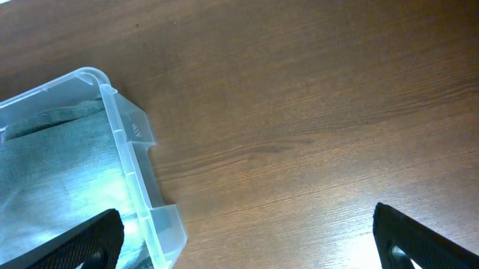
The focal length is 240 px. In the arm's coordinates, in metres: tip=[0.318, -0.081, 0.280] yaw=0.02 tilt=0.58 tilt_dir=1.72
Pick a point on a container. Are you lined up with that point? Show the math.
Container: at (77, 87)
Going straight down, the gripper lands at: (252, 182)
Offset right in the picture: about -0.219 m
Offset up in the picture: about 0.121 m
Picture right, in the arm's axes = (cos(yaw), sin(yaw)) = (cos(0.02), sin(0.02)) = (1.000, 0.020)
Picture up, in the arm's axes = (-sin(yaw), cos(yaw)) = (-0.020, 1.000)
Move = offset right * picture right + offset up * picture up = -0.219 * (1.000, 0.020) + 0.121 * (-0.020, 1.000) = (-0.221, 0.117) m
Goal = tip + move = (0.318, -0.081) + (-0.221, 0.117) = (0.097, 0.036) m
Length of the move = sqrt((-0.221)^2 + 0.117^2) = 0.250 m
Lined up (within 0.02 m)? 0.250 >= 0.02, so no
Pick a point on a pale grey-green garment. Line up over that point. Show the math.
Pale grey-green garment: at (63, 184)
Going straight down, the gripper lands at: (252, 182)
Offset right in the picture: about -0.295 m
Offset up in the picture: about -0.006 m
Picture right, in the arm's axes = (cos(yaw), sin(yaw)) = (cos(0.02), sin(0.02)) = (1.000, 0.020)
Picture up, in the arm's axes = (-sin(yaw), cos(yaw)) = (-0.020, 1.000)
Move = offset right * picture right + offset up * picture up = -0.295 * (1.000, 0.020) + (-0.006) * (-0.020, 1.000) = (-0.295, -0.012) m
Goal = tip + move = (0.318, -0.081) + (-0.295, -0.012) = (0.023, -0.093) m
Length of the move = sqrt((-0.295)^2 + (-0.012)^2) = 0.295 m
Lined up before the move (within 0.02 m)? 0.295 >= 0.02, so no
